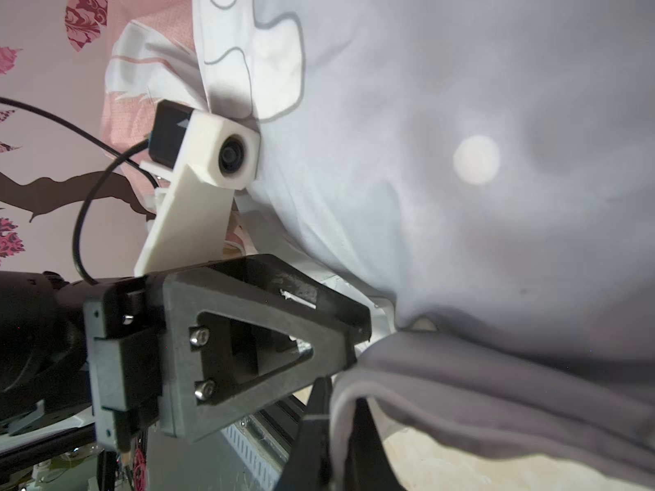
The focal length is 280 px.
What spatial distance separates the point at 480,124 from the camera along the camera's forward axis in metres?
0.067

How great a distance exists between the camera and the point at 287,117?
0.386 ft

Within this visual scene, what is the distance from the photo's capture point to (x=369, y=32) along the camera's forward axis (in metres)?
0.081

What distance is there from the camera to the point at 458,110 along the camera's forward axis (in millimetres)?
70

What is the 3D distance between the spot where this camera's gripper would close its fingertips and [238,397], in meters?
0.050

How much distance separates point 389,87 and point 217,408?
132mm

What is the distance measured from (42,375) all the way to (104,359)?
0.213 ft

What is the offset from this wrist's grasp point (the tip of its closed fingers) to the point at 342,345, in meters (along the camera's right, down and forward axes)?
(0.001, -0.012, 0.014)

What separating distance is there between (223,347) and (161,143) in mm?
103

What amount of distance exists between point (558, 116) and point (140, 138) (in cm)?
32.0

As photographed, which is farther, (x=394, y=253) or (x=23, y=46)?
(x=23, y=46)

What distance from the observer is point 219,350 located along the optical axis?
5.10 inches

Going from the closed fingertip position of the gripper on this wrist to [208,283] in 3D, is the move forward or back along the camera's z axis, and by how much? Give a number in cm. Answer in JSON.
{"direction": "forward", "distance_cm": 2.4}

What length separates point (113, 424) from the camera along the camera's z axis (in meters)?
0.119

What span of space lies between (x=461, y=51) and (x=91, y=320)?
0.163 metres

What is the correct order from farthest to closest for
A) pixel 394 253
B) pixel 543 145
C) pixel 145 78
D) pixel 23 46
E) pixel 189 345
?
pixel 23 46, pixel 145 78, pixel 189 345, pixel 394 253, pixel 543 145

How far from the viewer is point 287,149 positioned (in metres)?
0.123

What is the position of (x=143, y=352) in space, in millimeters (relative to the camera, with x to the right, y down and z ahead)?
(-79, 43, 123)

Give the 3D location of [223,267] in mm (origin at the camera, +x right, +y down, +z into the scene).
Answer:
(-55, 11, 151)

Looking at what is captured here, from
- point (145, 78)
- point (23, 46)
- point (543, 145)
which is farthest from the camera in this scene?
point (23, 46)

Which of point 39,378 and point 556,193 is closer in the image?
point 556,193

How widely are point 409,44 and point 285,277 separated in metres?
0.117

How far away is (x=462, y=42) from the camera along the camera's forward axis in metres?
0.066

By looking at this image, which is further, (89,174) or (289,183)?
(89,174)

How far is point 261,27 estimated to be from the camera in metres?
0.116

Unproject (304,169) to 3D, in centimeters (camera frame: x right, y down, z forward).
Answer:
(-0.9, -3.0, 11.8)

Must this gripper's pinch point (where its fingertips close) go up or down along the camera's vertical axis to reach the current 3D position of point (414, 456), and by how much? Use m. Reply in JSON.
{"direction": "down", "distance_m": 0.112}
